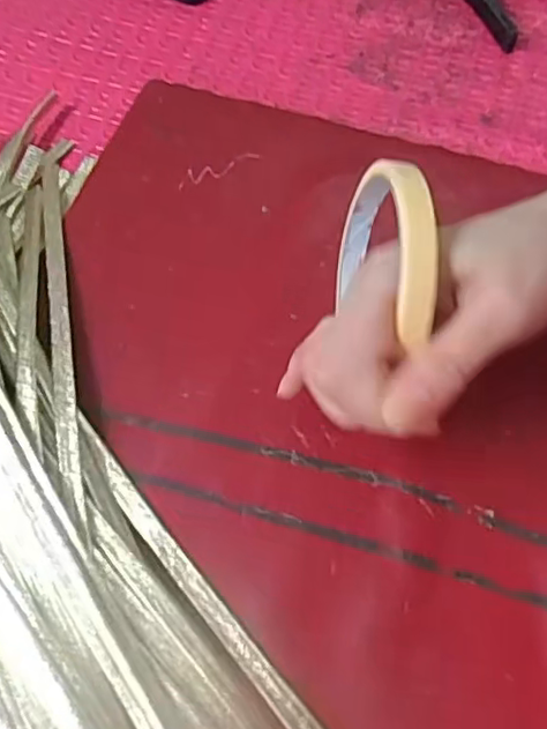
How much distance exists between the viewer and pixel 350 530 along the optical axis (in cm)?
29.3

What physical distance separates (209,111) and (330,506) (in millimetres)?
226

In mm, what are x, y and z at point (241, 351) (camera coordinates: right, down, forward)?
(-15, -6, 327)

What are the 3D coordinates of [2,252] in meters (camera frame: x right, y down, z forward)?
(-0.136, -0.057, 0.350)

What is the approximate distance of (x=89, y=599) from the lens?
0.262 m

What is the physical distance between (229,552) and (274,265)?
0.139 m

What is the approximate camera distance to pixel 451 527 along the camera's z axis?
0.954 feet

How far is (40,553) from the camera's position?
26.6 centimetres

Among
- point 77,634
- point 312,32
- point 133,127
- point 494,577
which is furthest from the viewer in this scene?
point 312,32

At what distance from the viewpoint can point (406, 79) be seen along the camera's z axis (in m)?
0.415

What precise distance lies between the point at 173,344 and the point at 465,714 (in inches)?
7.39

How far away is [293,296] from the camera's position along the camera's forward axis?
0.337 meters

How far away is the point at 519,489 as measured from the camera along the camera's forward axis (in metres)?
0.292

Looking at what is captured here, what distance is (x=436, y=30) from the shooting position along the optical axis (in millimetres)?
429

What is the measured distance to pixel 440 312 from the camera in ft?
0.766

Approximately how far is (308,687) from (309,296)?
0.165 metres

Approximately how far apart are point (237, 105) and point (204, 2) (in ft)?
0.381

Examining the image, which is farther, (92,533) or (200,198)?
(200,198)

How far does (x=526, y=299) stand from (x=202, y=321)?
0.161 m

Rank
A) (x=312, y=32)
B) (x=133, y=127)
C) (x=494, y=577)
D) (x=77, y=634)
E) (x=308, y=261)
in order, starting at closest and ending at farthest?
(x=77, y=634) → (x=494, y=577) → (x=308, y=261) → (x=133, y=127) → (x=312, y=32)

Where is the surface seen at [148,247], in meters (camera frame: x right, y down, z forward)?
(-0.064, -0.060, 0.354)

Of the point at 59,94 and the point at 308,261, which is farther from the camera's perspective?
the point at 59,94
